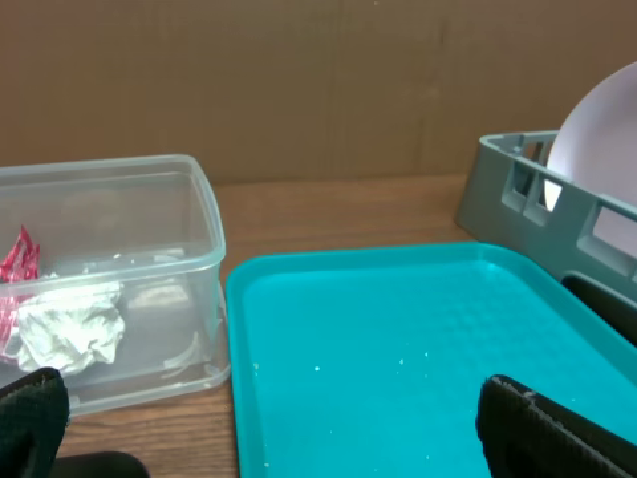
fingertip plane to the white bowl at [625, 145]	30.7 centimeters.
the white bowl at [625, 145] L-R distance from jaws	Right by 31.0 centimeters.
